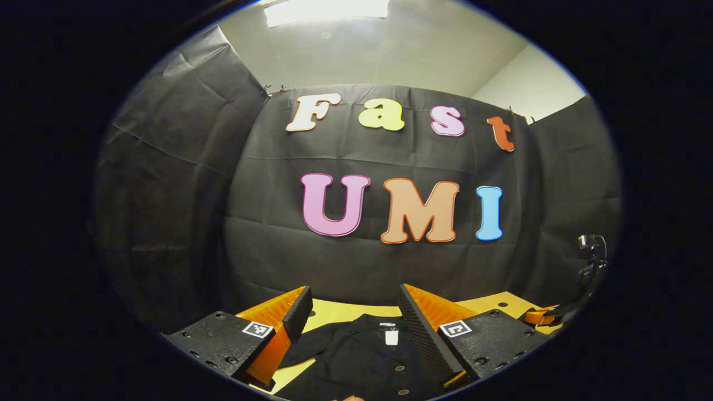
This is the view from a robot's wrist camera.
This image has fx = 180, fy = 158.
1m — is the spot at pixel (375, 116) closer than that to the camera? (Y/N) Y
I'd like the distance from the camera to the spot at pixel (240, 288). 65.7cm
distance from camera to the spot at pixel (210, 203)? 61.2cm
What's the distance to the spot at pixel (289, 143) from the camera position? 81.9cm
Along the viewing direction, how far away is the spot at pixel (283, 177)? 78.4cm
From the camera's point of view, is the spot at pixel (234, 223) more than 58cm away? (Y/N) Y
